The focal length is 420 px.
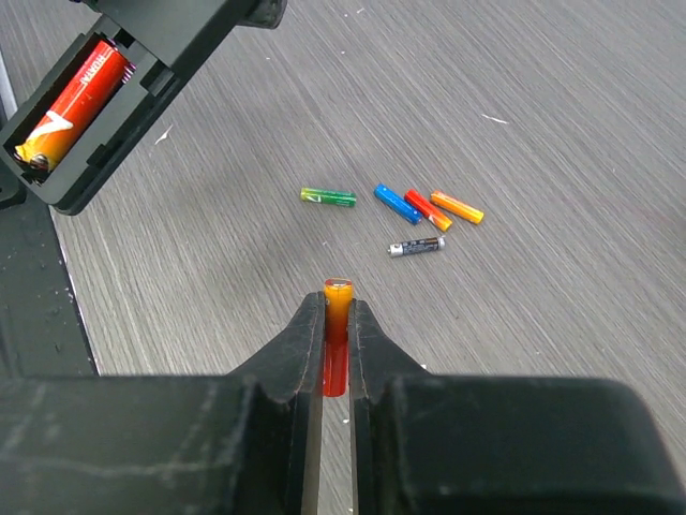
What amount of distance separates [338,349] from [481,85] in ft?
1.135

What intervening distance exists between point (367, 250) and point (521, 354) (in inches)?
5.16

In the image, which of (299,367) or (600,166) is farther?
(600,166)

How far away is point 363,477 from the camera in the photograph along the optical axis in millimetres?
66

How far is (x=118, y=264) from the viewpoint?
299 mm

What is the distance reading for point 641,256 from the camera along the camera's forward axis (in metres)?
0.329

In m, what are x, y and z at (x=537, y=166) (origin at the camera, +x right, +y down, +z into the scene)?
(0.167, -0.078, 0.361)

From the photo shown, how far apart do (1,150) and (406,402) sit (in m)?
0.152

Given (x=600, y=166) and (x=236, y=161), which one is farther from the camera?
(x=600, y=166)

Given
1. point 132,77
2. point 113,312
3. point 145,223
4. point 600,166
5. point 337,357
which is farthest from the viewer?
point 600,166

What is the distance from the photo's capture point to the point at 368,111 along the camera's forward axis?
37.5cm

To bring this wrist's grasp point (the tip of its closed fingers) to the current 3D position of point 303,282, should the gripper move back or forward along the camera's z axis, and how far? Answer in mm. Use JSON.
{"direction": "forward", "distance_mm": 153}

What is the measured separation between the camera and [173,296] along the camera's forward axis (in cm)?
29.2

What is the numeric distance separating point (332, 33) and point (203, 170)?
200 mm

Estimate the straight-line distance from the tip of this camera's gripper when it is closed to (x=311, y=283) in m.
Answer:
0.154

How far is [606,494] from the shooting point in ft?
0.095

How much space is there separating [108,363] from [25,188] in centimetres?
15.7

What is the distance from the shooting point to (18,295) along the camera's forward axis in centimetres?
28.3

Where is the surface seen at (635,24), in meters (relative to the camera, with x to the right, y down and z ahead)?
(0.318, -0.255, 0.455)

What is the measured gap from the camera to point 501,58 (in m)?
0.417

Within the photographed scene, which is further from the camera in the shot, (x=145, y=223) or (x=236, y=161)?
(x=236, y=161)

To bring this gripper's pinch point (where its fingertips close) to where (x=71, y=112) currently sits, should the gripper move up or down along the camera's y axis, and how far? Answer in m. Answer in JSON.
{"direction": "up", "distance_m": 0.061}

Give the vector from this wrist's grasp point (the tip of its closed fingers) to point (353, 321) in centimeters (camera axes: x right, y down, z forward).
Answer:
(0.5, 0.0, -3.2)

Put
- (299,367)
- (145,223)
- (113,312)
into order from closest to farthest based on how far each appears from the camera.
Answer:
(299,367), (113,312), (145,223)

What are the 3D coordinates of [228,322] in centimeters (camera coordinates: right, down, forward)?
(-7.9, 4.4, 28.7)

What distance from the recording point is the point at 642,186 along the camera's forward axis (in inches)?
14.14

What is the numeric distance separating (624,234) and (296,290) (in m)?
0.267
